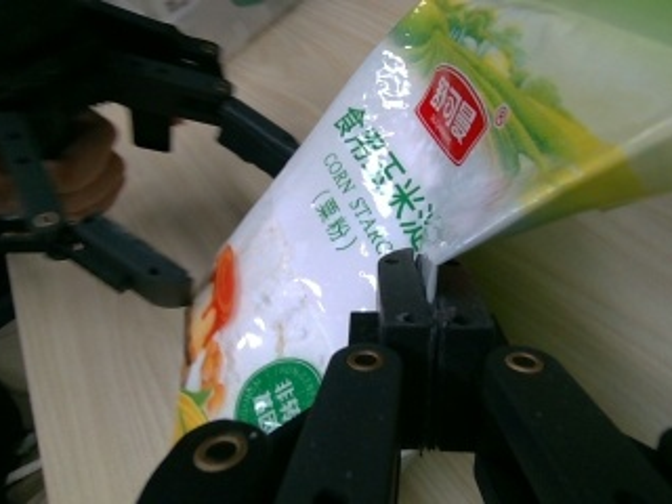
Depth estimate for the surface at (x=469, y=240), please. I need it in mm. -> Close to 87 mm.
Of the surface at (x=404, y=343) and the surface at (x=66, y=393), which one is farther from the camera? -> Probably the surface at (x=66, y=393).
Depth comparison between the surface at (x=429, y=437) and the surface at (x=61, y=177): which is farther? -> The surface at (x=61, y=177) is further away.
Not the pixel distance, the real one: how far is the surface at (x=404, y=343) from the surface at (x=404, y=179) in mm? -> Around 54 mm.
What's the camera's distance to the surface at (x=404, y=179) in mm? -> It's 117 mm away.
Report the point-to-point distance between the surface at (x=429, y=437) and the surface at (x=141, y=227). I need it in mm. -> I'd say 269 mm.
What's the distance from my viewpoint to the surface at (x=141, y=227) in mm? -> The depth is 302 mm.
